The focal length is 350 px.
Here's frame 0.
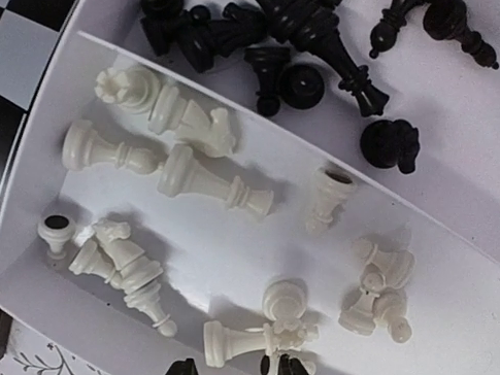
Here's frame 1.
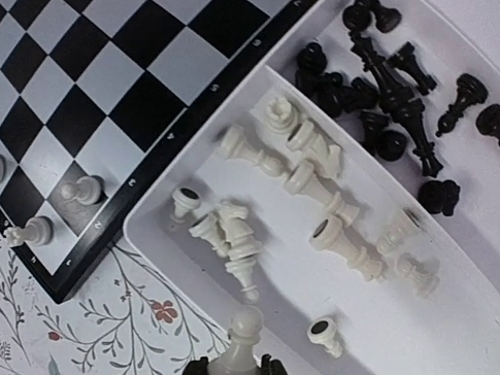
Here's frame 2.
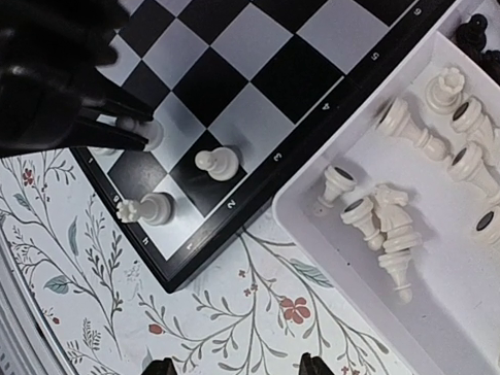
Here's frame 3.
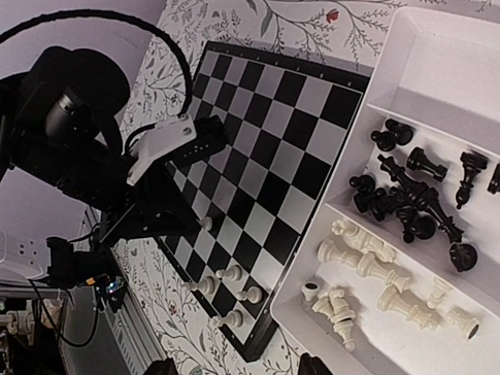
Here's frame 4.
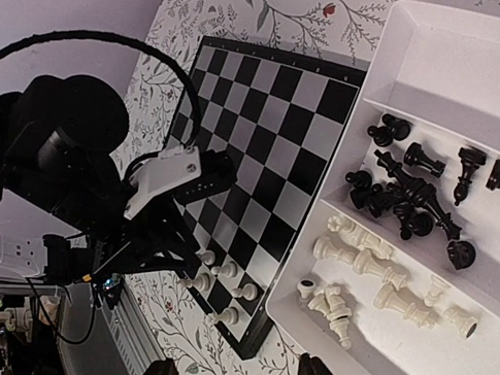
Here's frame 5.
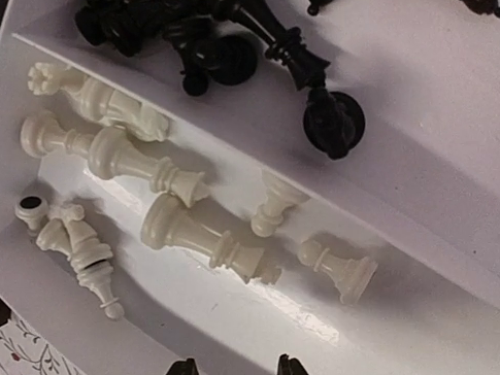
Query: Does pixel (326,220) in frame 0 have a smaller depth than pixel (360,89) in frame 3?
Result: yes
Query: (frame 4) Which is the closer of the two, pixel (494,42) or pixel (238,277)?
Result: pixel (494,42)
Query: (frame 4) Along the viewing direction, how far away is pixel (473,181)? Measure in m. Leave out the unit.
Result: 0.199
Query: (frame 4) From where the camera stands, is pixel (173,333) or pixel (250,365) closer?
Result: pixel (250,365)
